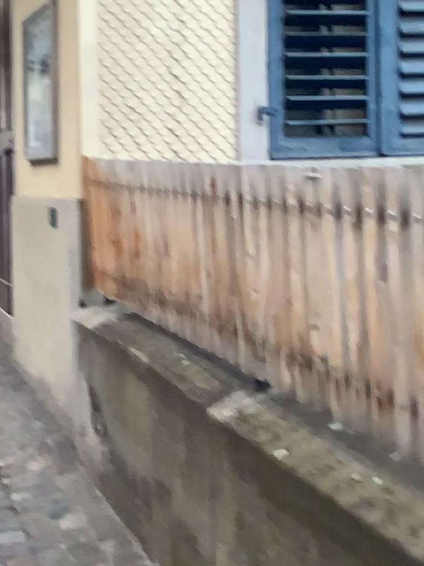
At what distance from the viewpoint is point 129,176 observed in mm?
3157

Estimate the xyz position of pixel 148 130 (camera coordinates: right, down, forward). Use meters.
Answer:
(-0.26, -0.63, 4.06)

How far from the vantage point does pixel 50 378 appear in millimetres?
4602

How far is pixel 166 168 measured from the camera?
295 centimetres

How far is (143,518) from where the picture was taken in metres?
3.24

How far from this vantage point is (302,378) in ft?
7.63

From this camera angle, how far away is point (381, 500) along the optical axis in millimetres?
1913

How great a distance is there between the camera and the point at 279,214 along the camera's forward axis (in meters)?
2.34

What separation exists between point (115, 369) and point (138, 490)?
0.41 meters

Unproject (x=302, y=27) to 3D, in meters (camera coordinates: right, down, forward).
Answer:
(0.40, -1.11, 4.28)

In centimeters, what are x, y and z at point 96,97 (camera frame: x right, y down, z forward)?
(-47, -76, 399)

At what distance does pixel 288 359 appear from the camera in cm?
237

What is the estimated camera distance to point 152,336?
10.7 feet
